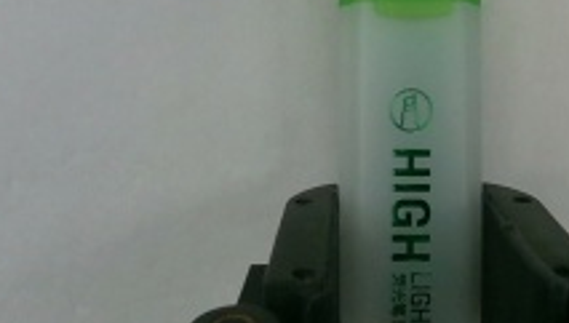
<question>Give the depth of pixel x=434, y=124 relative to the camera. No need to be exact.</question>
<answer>8 centimeters.</answer>
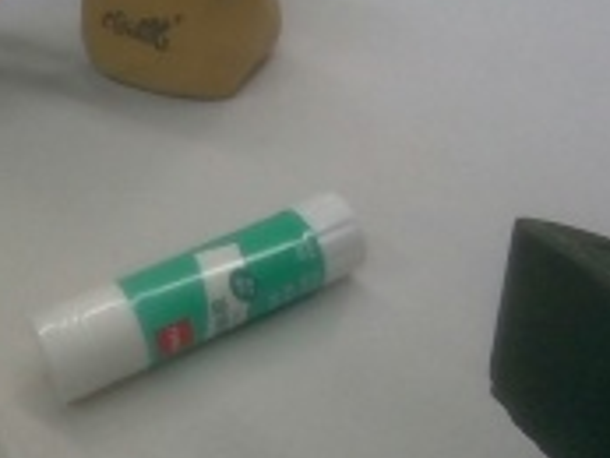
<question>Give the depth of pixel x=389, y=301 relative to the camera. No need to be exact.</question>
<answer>24 centimeters.</answer>
